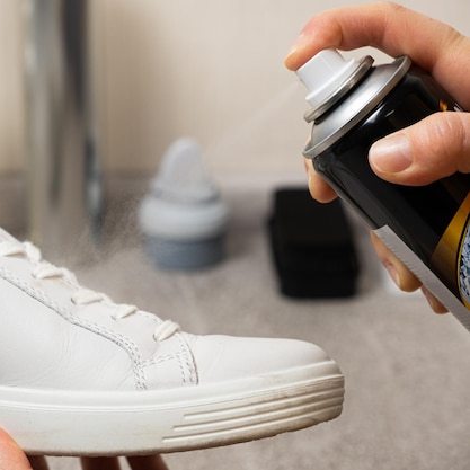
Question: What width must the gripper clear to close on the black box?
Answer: 2.5 inches.

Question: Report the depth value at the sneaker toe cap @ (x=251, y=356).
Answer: 29.0 inches.

